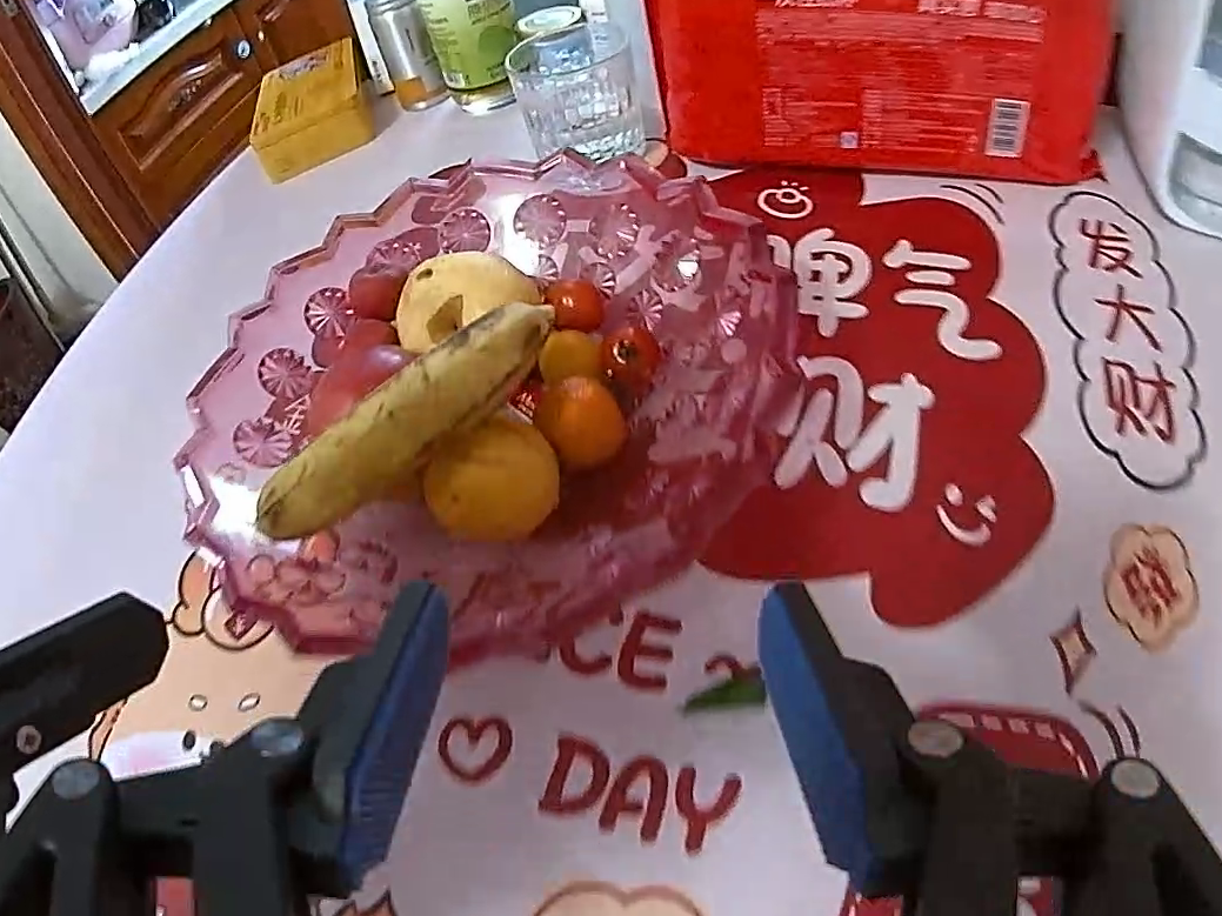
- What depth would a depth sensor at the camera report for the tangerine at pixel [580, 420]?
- 29.6 centimetres
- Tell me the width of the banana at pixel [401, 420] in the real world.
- 2.9 centimetres
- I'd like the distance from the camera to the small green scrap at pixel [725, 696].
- 25.2 centimetres
